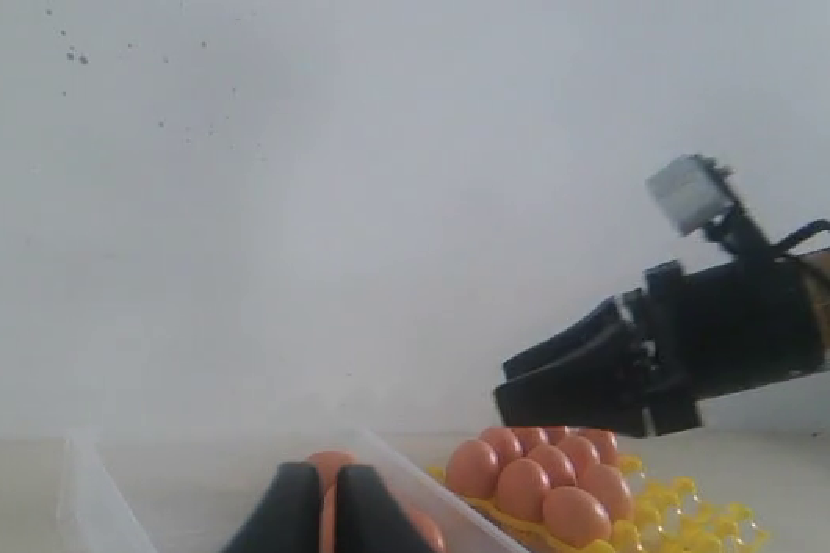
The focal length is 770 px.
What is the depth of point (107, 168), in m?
0.59
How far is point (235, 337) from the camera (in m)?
0.68
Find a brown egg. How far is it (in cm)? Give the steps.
Location: (577, 517)
Endpoints: (563, 486), (586, 544)
Size in the image = √((586 − 563)² + (544 − 486)²) = 62 px
Actual size ≈ 4.6 cm
Depth = focal length × actual size / size in the image = 770 × 4.6 / 62 = 57.1 cm
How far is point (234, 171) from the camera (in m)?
0.62
